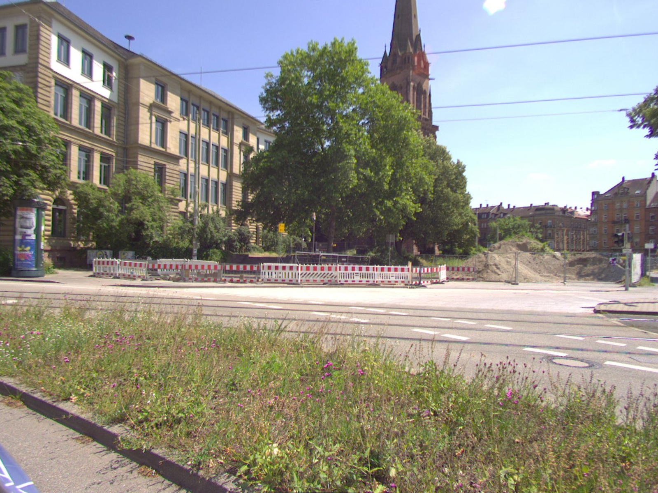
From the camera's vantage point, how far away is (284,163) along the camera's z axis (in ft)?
113

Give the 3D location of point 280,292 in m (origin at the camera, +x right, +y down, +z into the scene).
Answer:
(-2.11, 1.96, 17.86)

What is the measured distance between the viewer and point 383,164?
130 feet

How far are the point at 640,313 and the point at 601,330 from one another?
12.6 feet

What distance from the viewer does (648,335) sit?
829cm

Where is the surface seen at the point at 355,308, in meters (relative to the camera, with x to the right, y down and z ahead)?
(0.77, 1.74, 11.79)

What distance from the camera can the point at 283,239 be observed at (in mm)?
58039

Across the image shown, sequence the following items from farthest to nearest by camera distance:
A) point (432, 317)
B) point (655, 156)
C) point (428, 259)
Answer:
1. point (428, 259)
2. point (655, 156)
3. point (432, 317)

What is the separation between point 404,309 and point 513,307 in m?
3.54

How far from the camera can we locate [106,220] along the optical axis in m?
32.7

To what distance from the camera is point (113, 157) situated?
37601mm

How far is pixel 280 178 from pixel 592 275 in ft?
87.8

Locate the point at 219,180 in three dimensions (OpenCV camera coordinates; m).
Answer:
(-13.48, -7.86, 50.08)

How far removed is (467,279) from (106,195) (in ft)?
91.9

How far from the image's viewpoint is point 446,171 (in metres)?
43.0

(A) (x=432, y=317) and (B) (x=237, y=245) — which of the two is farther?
(B) (x=237, y=245)

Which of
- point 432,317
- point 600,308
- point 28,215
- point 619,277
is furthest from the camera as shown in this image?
point 619,277

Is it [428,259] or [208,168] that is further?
[428,259]

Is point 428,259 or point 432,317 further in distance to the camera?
point 428,259

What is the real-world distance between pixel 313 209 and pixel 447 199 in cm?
1666

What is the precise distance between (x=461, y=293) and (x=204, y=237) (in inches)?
731

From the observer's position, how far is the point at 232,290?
1928 centimetres

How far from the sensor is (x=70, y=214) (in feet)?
108
